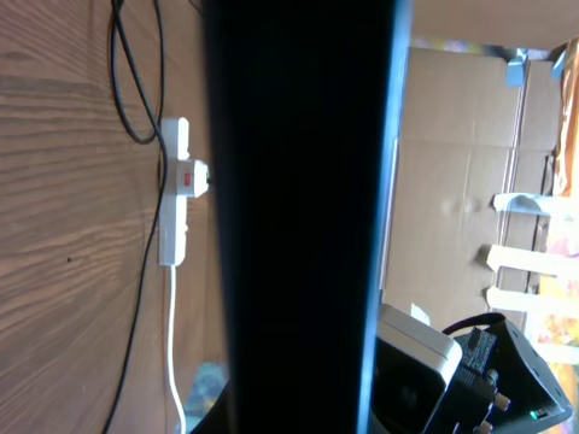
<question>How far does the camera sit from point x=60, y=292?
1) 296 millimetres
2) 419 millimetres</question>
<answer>1</answer>
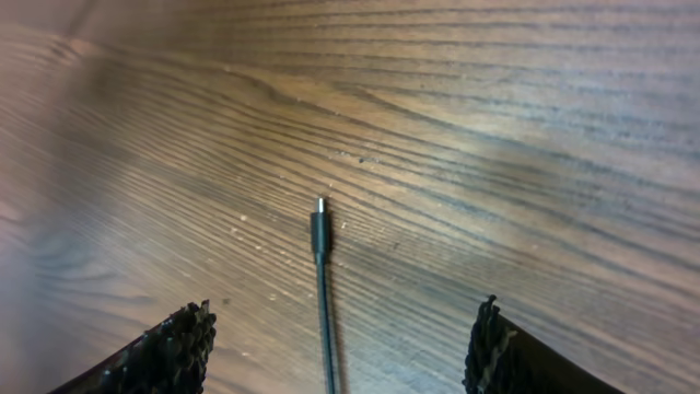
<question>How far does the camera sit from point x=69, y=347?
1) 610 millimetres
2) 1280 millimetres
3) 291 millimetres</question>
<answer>3</answer>
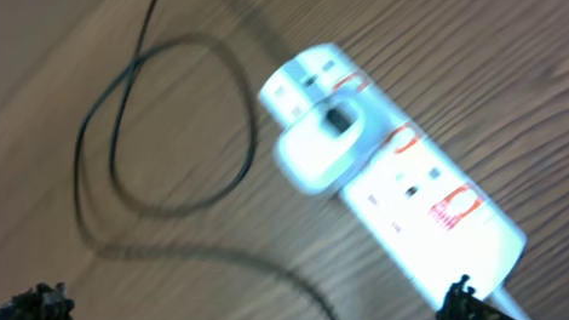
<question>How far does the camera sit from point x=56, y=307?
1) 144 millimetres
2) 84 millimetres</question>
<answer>2</answer>
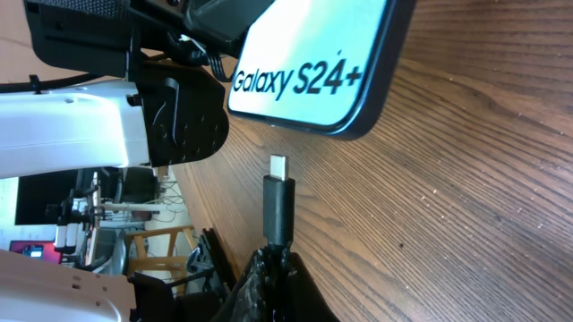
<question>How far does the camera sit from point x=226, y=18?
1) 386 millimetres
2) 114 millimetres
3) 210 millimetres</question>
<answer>2</answer>
